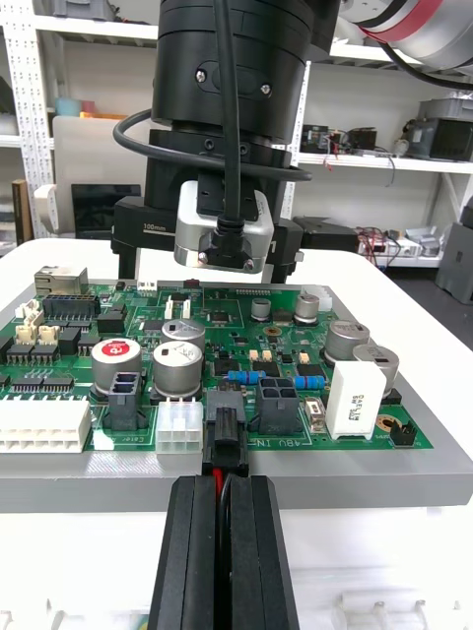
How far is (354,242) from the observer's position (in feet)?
8.306

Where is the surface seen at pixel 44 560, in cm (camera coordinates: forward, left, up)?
(12.6, 6.2, -8.2)

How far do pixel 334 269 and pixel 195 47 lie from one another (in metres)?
0.622

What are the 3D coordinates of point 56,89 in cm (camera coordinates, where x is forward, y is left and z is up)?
(229.4, 105.9, 135.1)

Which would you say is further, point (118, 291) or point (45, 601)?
point (118, 291)

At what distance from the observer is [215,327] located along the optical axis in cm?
19.4

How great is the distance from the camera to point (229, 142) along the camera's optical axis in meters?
0.143

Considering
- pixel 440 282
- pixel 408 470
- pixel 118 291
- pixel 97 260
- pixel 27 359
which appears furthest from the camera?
pixel 440 282

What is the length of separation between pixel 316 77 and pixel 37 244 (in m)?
2.303

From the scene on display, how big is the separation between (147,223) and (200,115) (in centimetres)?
6.5

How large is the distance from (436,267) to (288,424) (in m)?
2.958

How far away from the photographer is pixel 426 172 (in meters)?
2.663

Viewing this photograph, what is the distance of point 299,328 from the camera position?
0.199 metres

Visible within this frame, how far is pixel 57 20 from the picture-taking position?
1.934m

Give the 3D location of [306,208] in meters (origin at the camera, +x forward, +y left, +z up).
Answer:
(2.706, -0.516, 0.740)

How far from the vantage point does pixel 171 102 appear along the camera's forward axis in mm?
193

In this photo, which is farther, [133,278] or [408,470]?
[133,278]

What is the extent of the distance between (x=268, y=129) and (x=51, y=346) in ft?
0.491

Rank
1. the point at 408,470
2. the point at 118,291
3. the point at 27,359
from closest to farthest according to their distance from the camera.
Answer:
the point at 408,470
the point at 27,359
the point at 118,291

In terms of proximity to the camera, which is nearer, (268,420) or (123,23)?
(268,420)

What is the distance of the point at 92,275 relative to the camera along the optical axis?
65.1 centimetres

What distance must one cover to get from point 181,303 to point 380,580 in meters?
0.154

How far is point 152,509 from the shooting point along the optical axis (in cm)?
11.5
